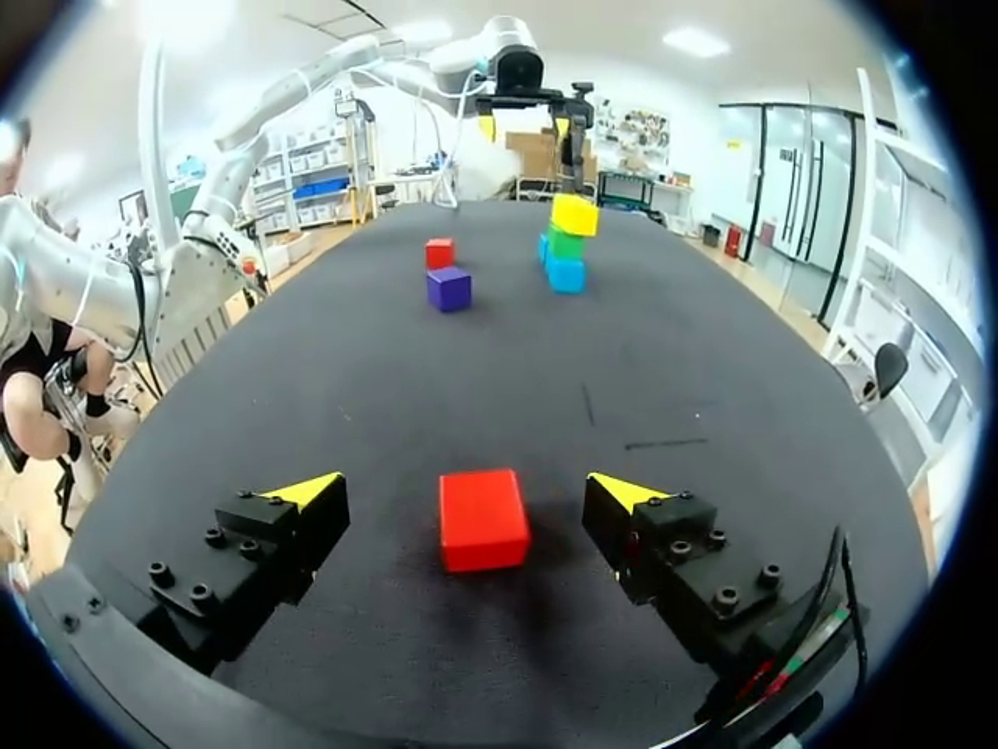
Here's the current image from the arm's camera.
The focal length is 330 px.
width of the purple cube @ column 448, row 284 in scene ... 37 mm.
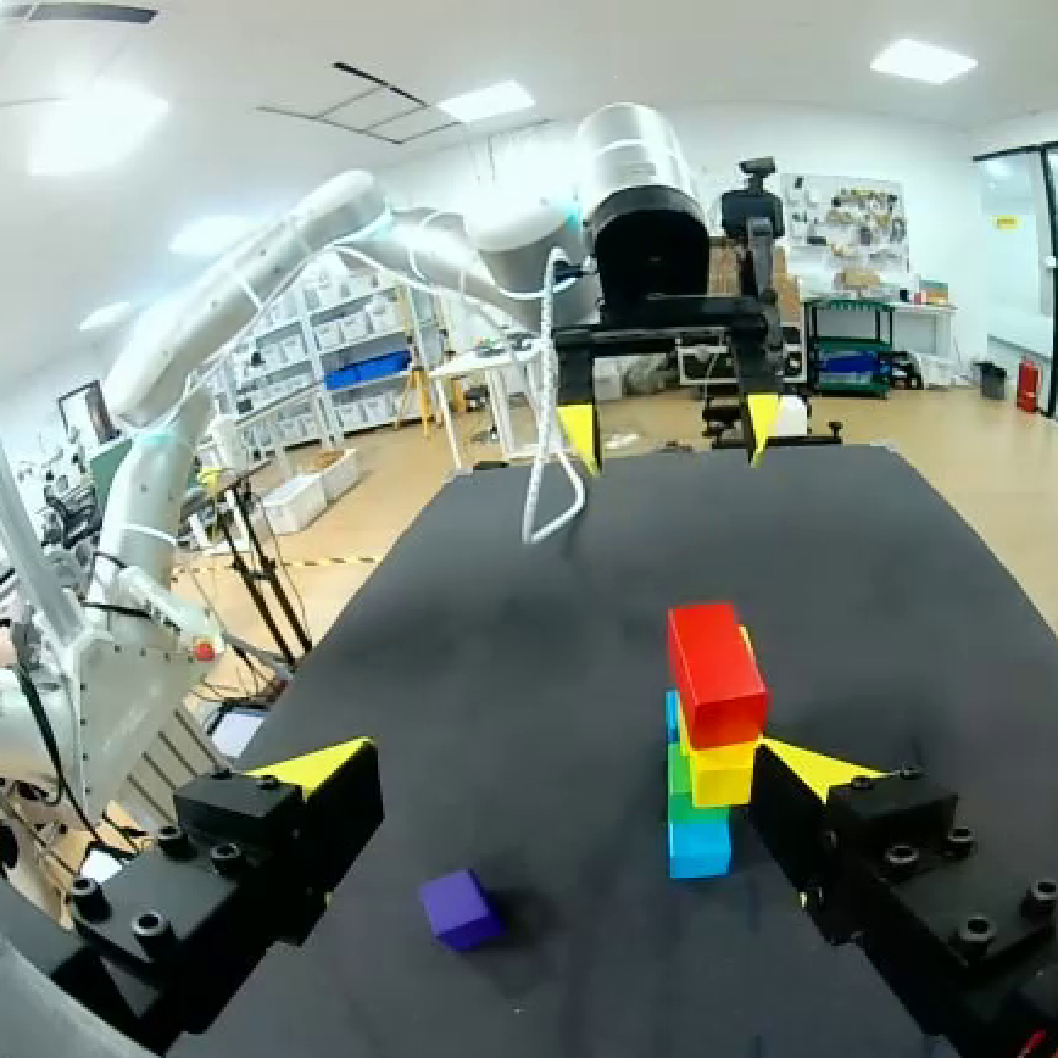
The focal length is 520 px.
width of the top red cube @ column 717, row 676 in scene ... 33 mm.
